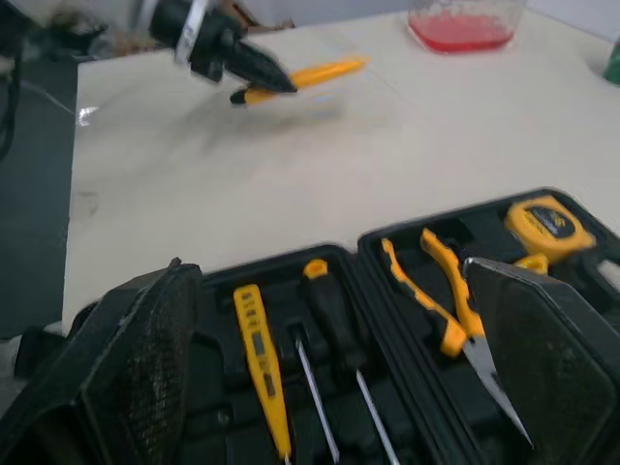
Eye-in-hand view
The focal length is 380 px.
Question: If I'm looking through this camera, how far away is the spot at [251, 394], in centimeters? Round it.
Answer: 23 centimeters.

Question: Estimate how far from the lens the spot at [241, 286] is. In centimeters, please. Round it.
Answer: 27 centimeters.

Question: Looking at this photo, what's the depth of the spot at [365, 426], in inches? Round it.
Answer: 8 inches.

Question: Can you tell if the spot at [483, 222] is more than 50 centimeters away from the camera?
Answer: No.

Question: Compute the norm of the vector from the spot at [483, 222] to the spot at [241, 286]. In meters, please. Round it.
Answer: 0.19 meters.

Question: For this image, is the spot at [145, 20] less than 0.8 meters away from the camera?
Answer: Yes.

